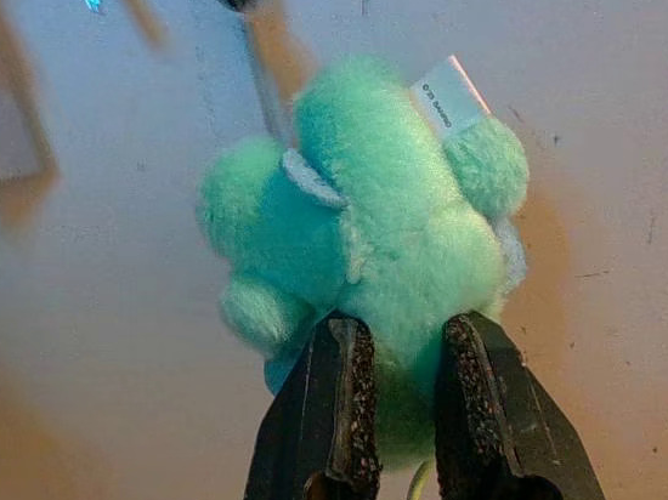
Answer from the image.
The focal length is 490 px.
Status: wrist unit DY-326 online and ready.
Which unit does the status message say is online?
The status message says unit DY-326 is online.
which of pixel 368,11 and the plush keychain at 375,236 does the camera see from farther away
The more distant is pixel 368,11.
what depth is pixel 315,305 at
Somewhere near 4 inches.
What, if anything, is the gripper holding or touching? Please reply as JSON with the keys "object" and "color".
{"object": "plush toy", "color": "mint green"}
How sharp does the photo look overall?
Somewhat soft and grainy
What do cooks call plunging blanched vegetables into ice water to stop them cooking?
Shocking
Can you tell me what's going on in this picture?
A fuzzy mint-green plush toy with a white tag sits between the two dark jaws of a gripper, above a pale, scuffed surface.
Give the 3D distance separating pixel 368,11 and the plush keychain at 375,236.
4 inches
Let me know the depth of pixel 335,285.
Looks like 4 inches.
